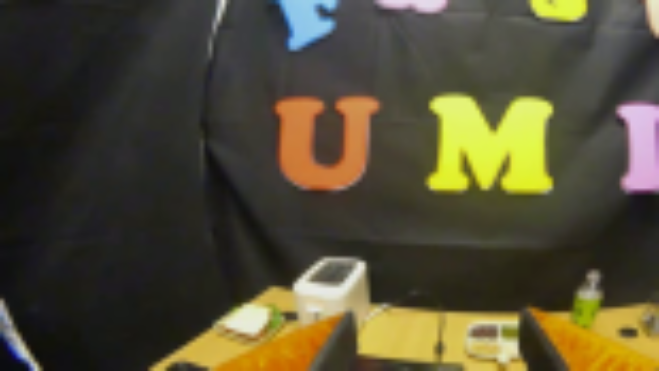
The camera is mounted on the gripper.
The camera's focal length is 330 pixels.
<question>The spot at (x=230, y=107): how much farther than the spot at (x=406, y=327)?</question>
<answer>0.320 metres</answer>
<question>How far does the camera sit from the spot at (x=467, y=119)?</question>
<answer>0.759 metres</answer>
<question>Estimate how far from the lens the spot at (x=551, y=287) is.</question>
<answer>0.708 metres</answer>
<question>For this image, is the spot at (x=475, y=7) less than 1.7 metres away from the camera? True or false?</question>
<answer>True</answer>
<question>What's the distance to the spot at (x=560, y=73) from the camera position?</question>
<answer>0.649 metres</answer>
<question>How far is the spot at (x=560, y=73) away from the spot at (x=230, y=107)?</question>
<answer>0.996 metres</answer>
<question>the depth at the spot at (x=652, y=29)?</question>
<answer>0.493 metres</answer>
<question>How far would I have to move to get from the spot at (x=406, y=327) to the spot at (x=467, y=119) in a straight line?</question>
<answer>0.612 metres</answer>
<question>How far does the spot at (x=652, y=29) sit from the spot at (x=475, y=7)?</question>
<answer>0.577 metres</answer>
